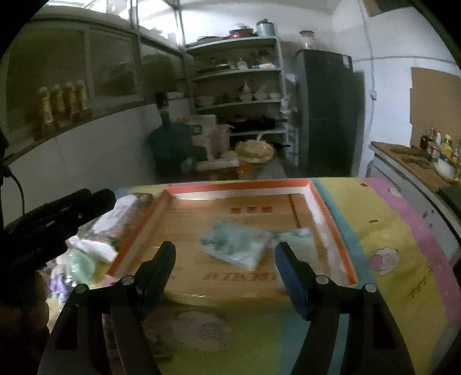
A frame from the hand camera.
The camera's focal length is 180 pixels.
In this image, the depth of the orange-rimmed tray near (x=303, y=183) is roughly 32 centimetres.
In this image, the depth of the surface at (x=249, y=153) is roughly 120 centimetres.
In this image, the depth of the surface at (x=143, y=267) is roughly 8 centimetres.
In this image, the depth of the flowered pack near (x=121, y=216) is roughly 25 centimetres.
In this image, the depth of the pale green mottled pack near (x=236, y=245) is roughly 21 centimetres.
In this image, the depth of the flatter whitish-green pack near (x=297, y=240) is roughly 20 centimetres.
